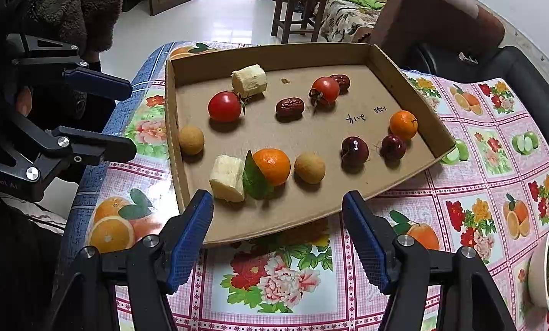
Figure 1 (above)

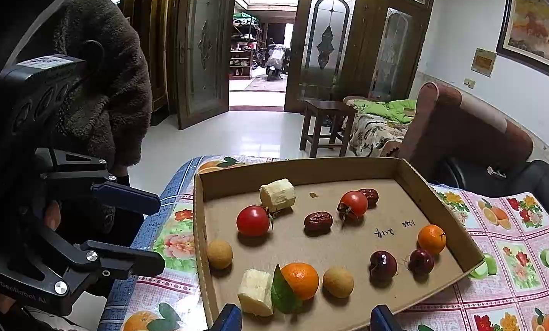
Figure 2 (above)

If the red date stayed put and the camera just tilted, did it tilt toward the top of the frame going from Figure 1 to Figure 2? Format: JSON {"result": "yes"}
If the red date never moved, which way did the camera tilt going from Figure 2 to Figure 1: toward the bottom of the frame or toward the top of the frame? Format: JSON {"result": "toward the bottom of the frame"}
